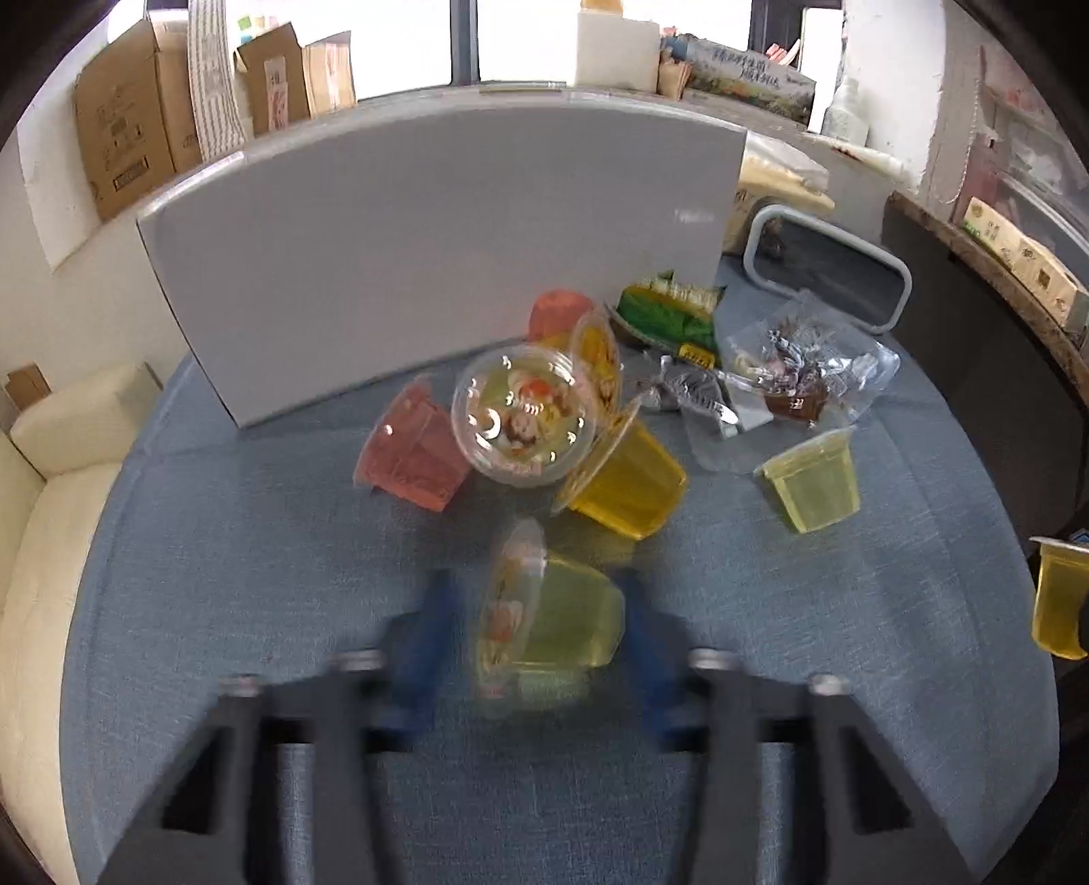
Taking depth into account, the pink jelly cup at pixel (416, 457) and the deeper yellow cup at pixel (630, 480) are 2.7 in apart.
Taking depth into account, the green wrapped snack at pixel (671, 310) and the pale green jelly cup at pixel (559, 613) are 6.1 in apart.
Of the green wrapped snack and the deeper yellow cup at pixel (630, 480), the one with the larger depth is the green wrapped snack.
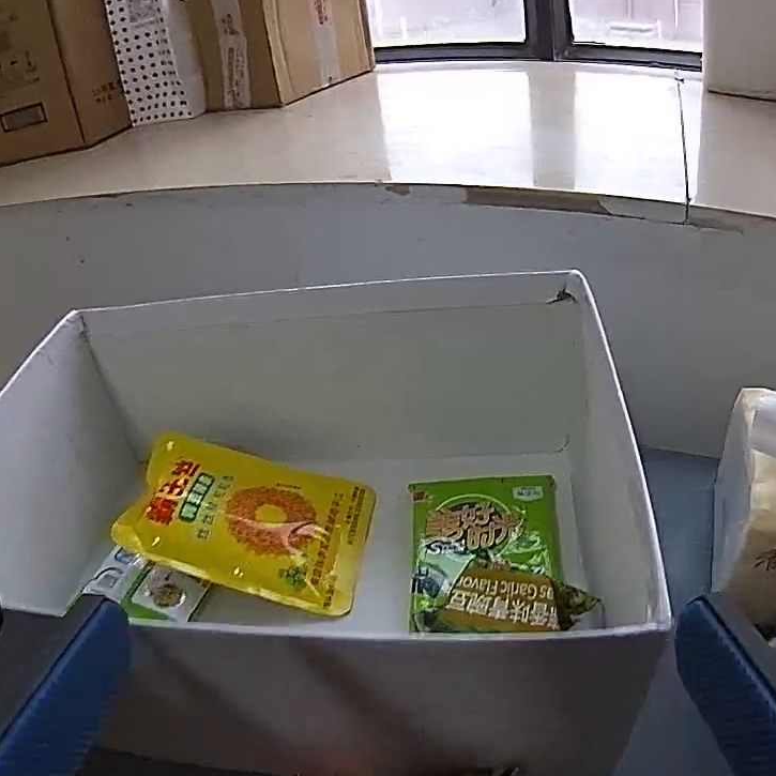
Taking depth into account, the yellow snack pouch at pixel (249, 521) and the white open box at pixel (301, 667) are 6.1 in apart.
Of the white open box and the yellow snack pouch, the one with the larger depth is the yellow snack pouch.
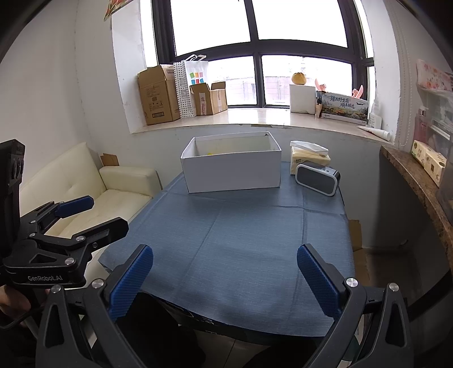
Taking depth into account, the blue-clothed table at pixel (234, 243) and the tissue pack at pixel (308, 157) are 14.3 in apart.
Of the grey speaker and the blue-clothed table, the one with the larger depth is the grey speaker.
